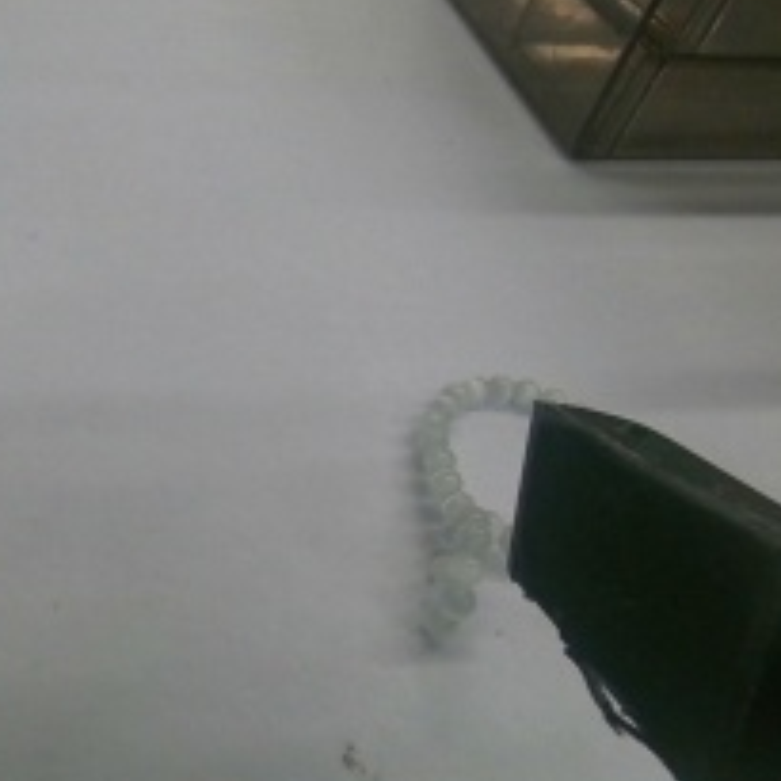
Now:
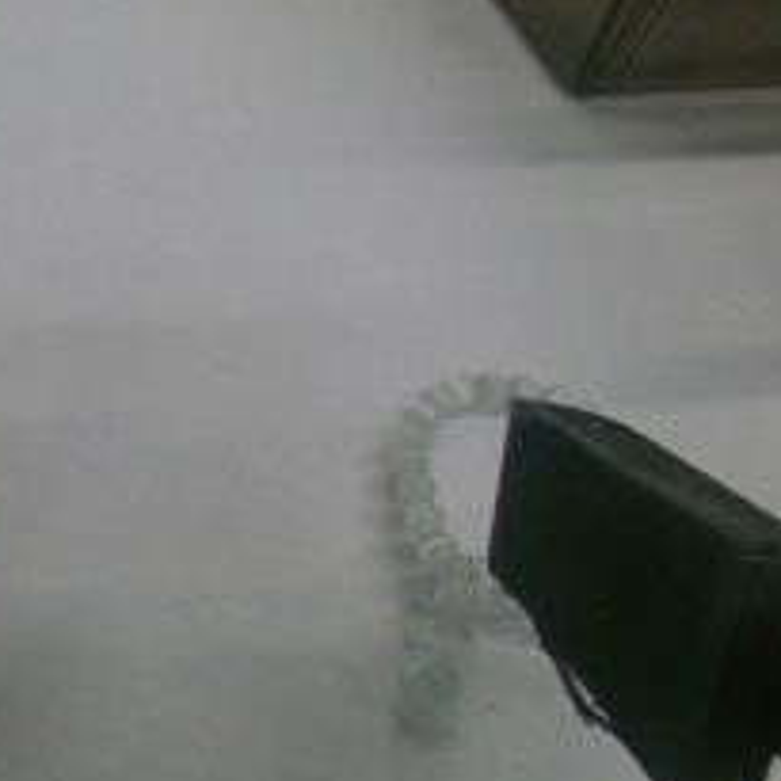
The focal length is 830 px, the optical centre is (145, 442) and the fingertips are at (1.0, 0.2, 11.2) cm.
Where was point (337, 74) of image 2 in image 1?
[368, 132]
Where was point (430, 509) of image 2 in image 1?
[450, 475]
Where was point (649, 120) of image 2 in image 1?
[640, 183]
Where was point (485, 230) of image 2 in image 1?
[497, 264]
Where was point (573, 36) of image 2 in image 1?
[573, 110]
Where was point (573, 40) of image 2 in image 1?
[573, 114]
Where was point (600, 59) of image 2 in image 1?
[594, 130]
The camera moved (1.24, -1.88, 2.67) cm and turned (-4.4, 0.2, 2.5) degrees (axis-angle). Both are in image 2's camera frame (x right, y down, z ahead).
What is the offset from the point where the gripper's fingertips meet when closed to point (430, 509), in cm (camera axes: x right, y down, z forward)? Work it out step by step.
In image 1: (450, 475)
Lens distortion: small
Corrected for the turn = (450, 475) rotated by (4.4, -0.2, -2.5) degrees = (447, 398)
Shift in y = 398 - 509 = -111 px
Pixels from centre = 398 - 442 = -44 px
Depth = (focal length · move down - pixels from centre · move ahead) / shift = (830 · (-1.88) - (-44) · 2.67) / (-111) = (-1560.4 - (-117.48)) / (-111) = -1442.92 / (-111) = 13.0 cm
Right of the camera = (x - centre x) · depth / focal length = (430 - 145) · 13.0 / 830 = 4.5 cm
Down from the camera = (y - centre y) · depth / focal length = (509 - 442) · 13.0 / 830 = 1.0 cm
From the fingertips = (right, down, depth) - fingertips = (4.5, 1.0, 13.0) - (1.0, 0.2, 11.2) = (3.5, 0.8, 1.8) cm
If I closed now, would that point be between the fingertips? maybe
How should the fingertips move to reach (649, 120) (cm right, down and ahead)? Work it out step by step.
In image 1: (640, 183)
Lens distortion: small
Corrected for the turn = (640, 183) rotated by (4.4, -0.2, -2.5) degrees = (637, 90)
Shift in y = 90 - 120 = -30 px
Pixels from centre = 90 - 442 = -352 px
Depth = (focal length · move down - pixels from centre · move ahead) / shift = (830 · (-1.88) - (-352) · 2.67) / (-30) = (-1560.4 - (-939.84)) / (-30) = -620.56 / (-30) = 20.7 cm
Right of the camera = (x - centre x) · depth / focal length = (649 - 145) · 20.7 / 830 = 12.6 cm
Down from the camera = (y - centre y) · depth / focal length = (120 - 442) · 20.7 / 830 = -8.0 cm
From the fingertips = (right, down, depth) - fingertips = (12.6, -8.0, 20.7) - (1.0, 0.2, 11.2) = (11.6, -8.2, 9.5) cm
If I closed now, would that point be between the fingertips? no
